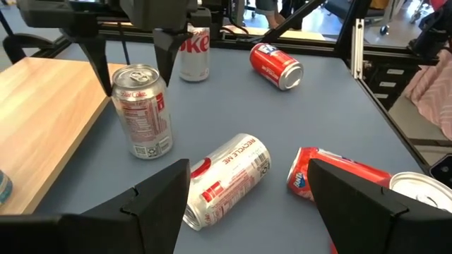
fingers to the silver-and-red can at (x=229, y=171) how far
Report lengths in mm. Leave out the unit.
142
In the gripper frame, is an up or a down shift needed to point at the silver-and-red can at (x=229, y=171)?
down
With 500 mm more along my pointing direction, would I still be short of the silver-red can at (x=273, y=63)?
no
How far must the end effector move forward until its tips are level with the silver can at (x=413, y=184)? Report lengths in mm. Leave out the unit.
56
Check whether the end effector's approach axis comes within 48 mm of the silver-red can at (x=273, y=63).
no
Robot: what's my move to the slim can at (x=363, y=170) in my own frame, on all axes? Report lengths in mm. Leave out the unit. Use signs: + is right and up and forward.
[143, -77, 131]
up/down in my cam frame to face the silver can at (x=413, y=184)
down
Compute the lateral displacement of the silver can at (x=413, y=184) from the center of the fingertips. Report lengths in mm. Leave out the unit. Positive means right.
135
